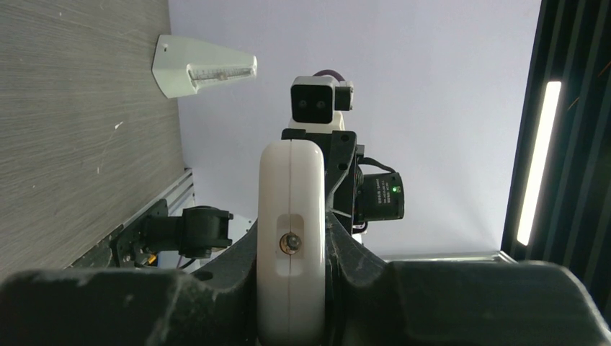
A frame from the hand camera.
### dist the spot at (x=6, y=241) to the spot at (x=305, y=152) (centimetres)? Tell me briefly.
roughly 35.8 cm

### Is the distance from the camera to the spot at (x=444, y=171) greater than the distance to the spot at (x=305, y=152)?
yes

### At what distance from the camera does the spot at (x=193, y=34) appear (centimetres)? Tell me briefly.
I'd say 74.4 cm.

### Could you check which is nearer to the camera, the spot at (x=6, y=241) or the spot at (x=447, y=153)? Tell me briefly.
The spot at (x=6, y=241), it seems.

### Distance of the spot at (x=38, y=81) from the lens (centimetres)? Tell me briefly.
About 32.8 cm.

